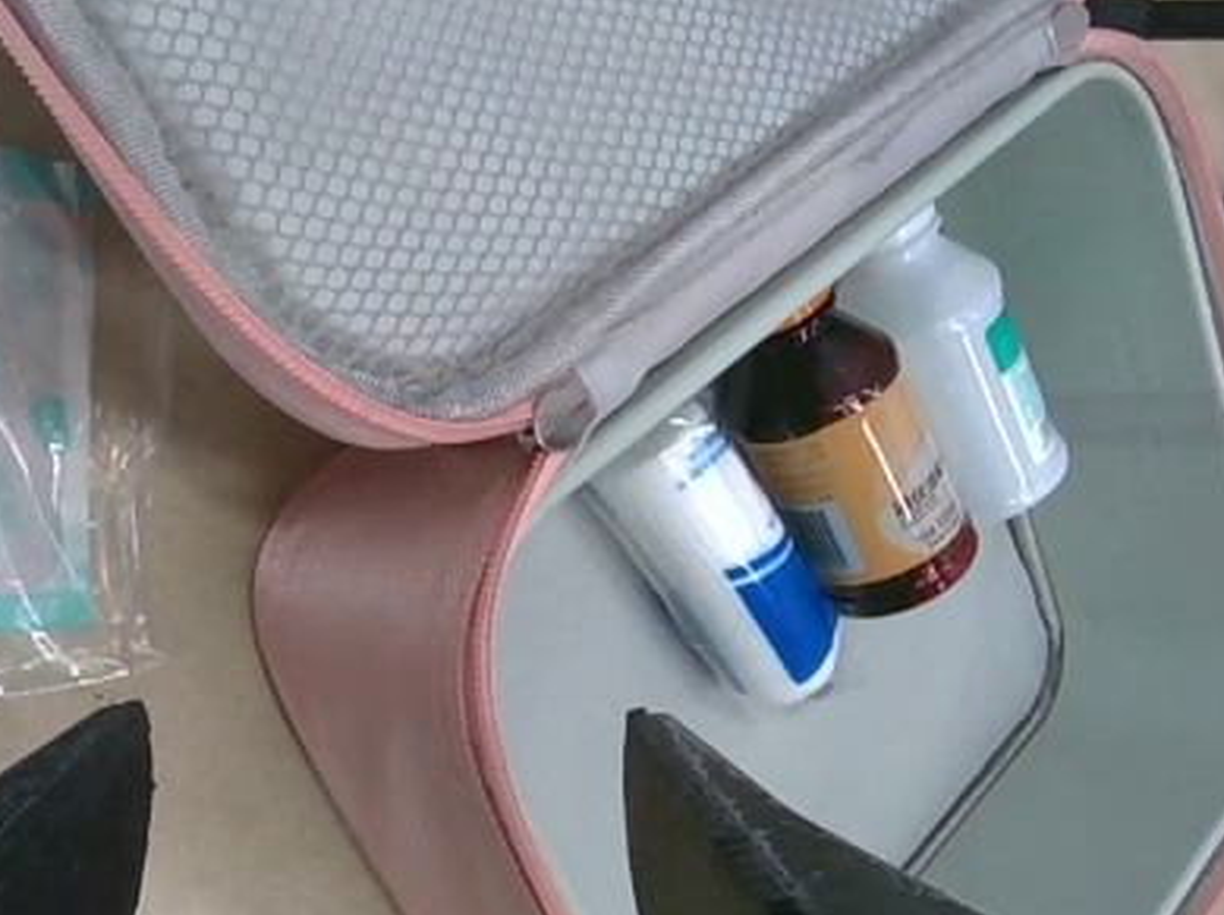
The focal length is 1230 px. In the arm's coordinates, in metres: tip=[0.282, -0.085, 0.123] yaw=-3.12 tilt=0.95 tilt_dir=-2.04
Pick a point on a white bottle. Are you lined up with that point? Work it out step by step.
White bottle: at (678, 501)
Spot straight below the gripper: (91, 633)
Gap right in the picture: about 0.124 m
Gap up in the picture: about 0.025 m
Picture right, in the arm's axes = (cos(yaw), sin(yaw)) = (cos(-3.12), sin(-3.12)) = (-1.000, -0.022)
Picture up, in the arm's axes = (-sin(yaw), cos(yaw)) = (0.022, -1.000)
Move = gap right * picture right + gap up * picture up = 0.124 * (-1.000, -0.022) + 0.025 * (0.022, -1.000) = (-0.123, -0.028) m
New position = tip + move = (0.282, -0.085) + (-0.123, -0.028) = (0.159, -0.113) m
Length of the move = sqrt((-0.123)^2 + (-0.028)^2) = 0.126 m
Lined up (within 0.02 m)? 0.126 >= 0.02, so no
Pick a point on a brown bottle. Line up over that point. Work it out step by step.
Brown bottle: at (841, 448)
Spot straight below the gripper: (91, 633)
Gap right in the picture: about 0.168 m
Gap up in the picture: about 0.038 m
Picture right, in the arm's axes = (cos(yaw), sin(yaw)) = (cos(-3.12), sin(-3.12)) = (-1.000, -0.022)
Picture up, in the arm's axes = (-sin(yaw), cos(yaw)) = (0.022, -1.000)
Move = gap right * picture right + gap up * picture up = 0.168 * (-1.000, -0.022) + 0.038 * (0.022, -1.000) = (-0.167, -0.042) m
New position = tip + move = (0.282, -0.085) + (-0.167, -0.042) = (0.115, -0.127) m
Length of the move = sqrt((-0.167)^2 + (-0.042)^2) = 0.172 m
Lined up before the move (within 0.02 m)? 0.172 >= 0.02, so no
